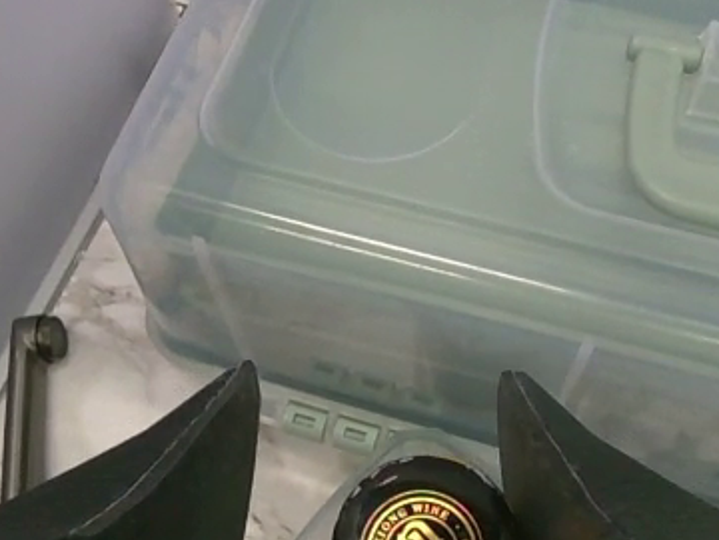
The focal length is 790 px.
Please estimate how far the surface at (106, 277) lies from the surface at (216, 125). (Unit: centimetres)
24.6 cm

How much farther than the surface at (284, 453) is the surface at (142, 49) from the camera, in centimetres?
12.6 cm

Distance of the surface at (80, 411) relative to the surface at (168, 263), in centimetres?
20.4 cm

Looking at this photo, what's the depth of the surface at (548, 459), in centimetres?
9.7 cm

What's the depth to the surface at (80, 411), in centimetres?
41.4 cm

